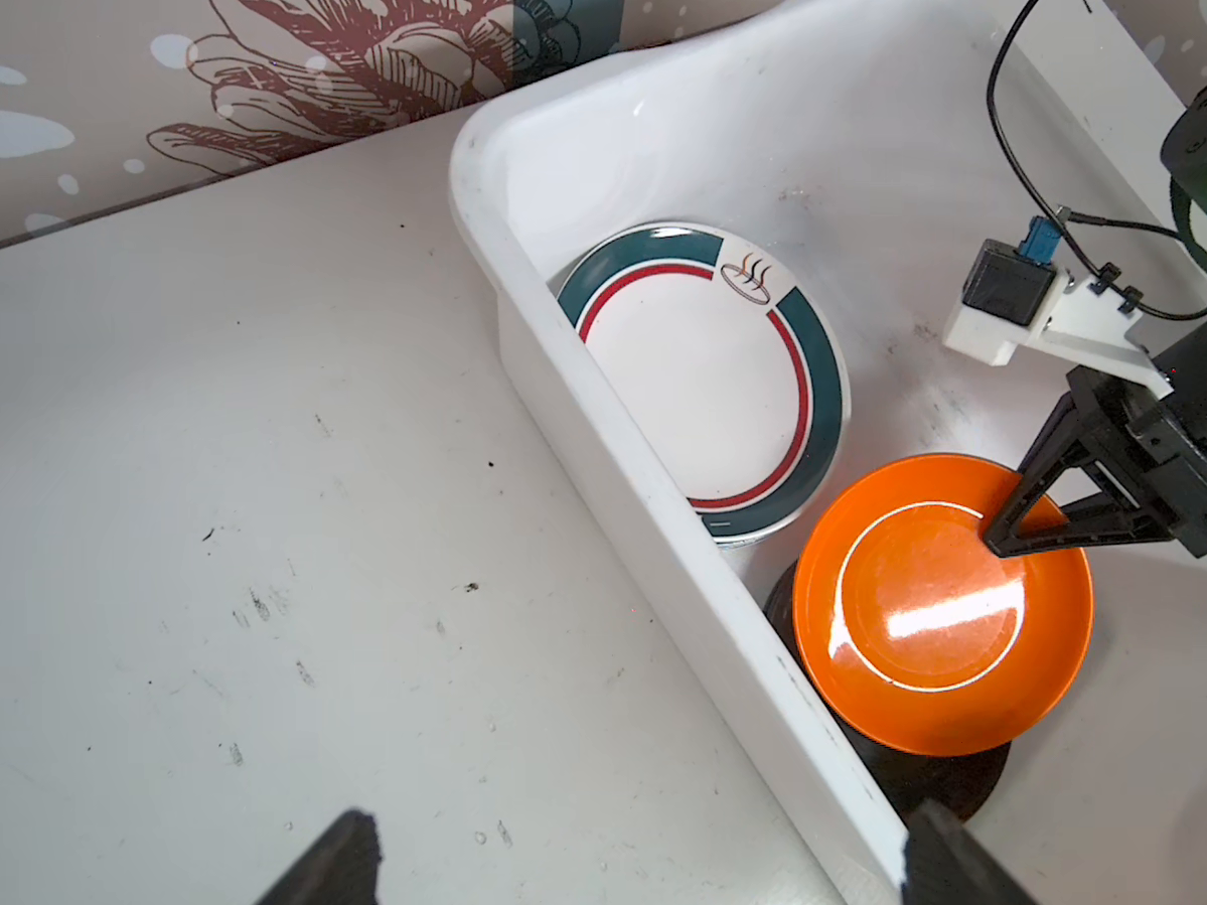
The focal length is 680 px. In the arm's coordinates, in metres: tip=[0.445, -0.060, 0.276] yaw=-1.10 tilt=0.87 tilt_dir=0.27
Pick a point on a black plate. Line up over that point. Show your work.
Black plate: pixel (932, 780)
Spot straight below the gripper: (506, 774)
Gap right in the picture ≈ 0.229 m
Gap up in the picture ≈ -0.007 m
Picture right, in the arm's axes = (cos(yaw), sin(yaw)) = (cos(-1.10), sin(-1.10)) = (0.454, -0.891)
Picture up, in the arm's axes = (-sin(yaw), cos(yaw)) = (0.891, 0.454)
Move = gap right × picture right + gap up × picture up = 0.229 × (0.454, -0.891) + (-0.007) × (0.891, 0.454) = (0.098, -0.207) m
Target = tip + move = (0.445, -0.060) + (0.098, -0.207) = (0.543, -0.267) m
Distance to move = √(0.098² + (-0.207)²) = 0.229 m
Lined up before moving (within 0.02 m)? 0.229 ≥ 0.02, so no
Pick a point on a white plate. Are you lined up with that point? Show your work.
White plate: pixel (713, 386)
Spot straight below the gripper: (506, 774)
Gap right in the picture ≈ 0.106 m
Gap up in the picture ≈ 0.194 m
Picture right, in the arm's axes = (cos(yaw), sin(yaw)) = (cos(-1.10), sin(-1.10)) = (0.454, -0.891)
Picture up, in the arm's axes = (-sin(yaw), cos(yaw)) = (0.891, 0.454)
Move = gap right × picture right + gap up × picture up = 0.106 × (0.454, -0.891) + 0.194 × (0.891, 0.454) = (0.221, -0.006) m
Target = tip + move = (0.445, -0.060) + (0.221, -0.006) = (0.666, -0.066) m
Distance to move = √(0.221² + (-0.006)²) = 0.221 m
Lined up (within 0.02 m)? 0.221 ≥ 0.02, so no
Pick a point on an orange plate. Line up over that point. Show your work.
Orange plate: pixel (944, 614)
Spot straight below the gripper: (506, 774)
Gap right in the picture ≈ 0.225 m
Gap up in the picture ≈ 0.071 m
Picture right, in the arm's axes = (cos(yaw), sin(yaw)) = (cos(-1.10), sin(-1.10)) = (0.454, -0.891)
Picture up, in the arm's axes = (-sin(yaw), cos(yaw)) = (0.891, 0.454)
Move = gap right × picture right + gap up × picture up = 0.225 × (0.454, -0.891) + 0.071 × (0.891, 0.454) = (0.165, -0.168) m
Target = tip + move = (0.445, -0.060) + (0.165, -0.168) = (0.610, -0.228) m
Distance to move = √(0.165² + (-0.168)²) = 0.235 m
Lined up before moving (within 0.02 m)? 0.235 ≥ 0.02, so no
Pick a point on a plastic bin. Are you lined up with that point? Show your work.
Plastic bin: pixel (776, 70)
Spot straight below the gripper: (506, 774)
Gap right in the picture ≈ 0.110 m
Gap up in the picture ≈ 0.315 m
Picture right, in the arm's axes = (cos(yaw), sin(yaw)) = (cos(-1.10), sin(-1.10)) = (0.454, -0.891)
Picture up, in the arm's axes = (-sin(yaw), cos(yaw)) = (0.891, 0.454)
Move = gap right × picture right + gap up × picture up = 0.110 × (0.454, -0.891) + 0.315 × (0.891, 0.454) = (0.331, 0.045) m
Target = tip + move = (0.445, -0.060) + (0.331, 0.045) = (0.776, -0.015) m
Distance to move = √(0.331² + 0.045²) = 0.334 m
Lined up (within 0.02 m)? 0.334 ≥ 0.02, so no
